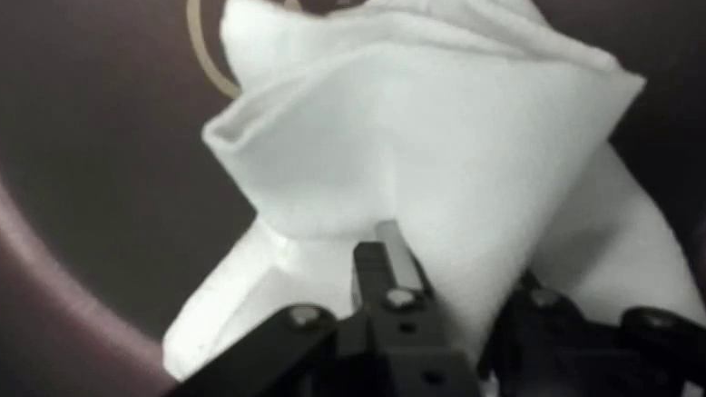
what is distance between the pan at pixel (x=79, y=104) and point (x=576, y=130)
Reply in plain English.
As the crow flies, the pan at pixel (x=79, y=104) to point (x=576, y=130) is 142 millimeters.
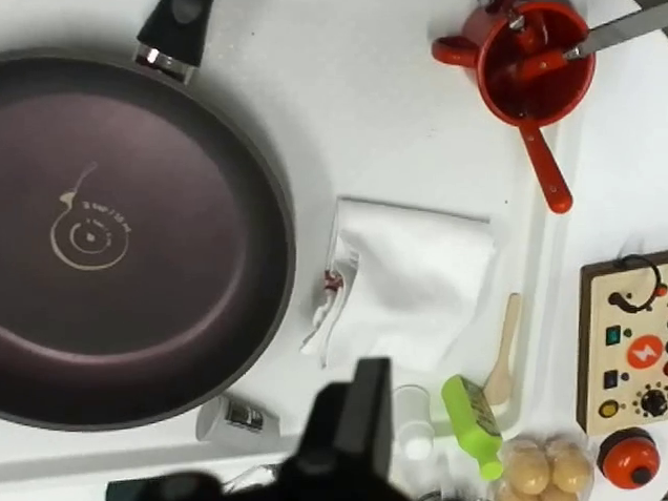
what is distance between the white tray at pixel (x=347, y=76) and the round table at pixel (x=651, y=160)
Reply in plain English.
As the crow flies, the white tray at pixel (x=347, y=76) to the round table at pixel (x=651, y=160) is 292 millimeters.
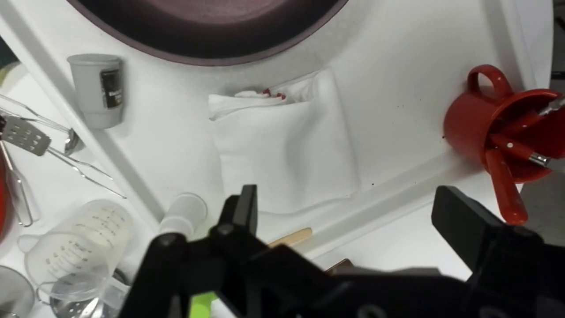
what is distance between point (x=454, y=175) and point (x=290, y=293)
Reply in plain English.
As the crow flies, point (x=454, y=175) to point (x=290, y=293) is 368 millimeters.
